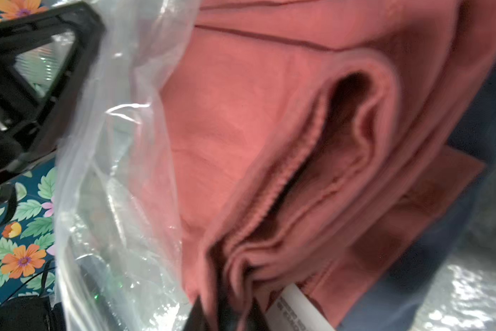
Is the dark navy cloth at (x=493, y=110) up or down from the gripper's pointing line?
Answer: up
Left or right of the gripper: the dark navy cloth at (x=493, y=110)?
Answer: right
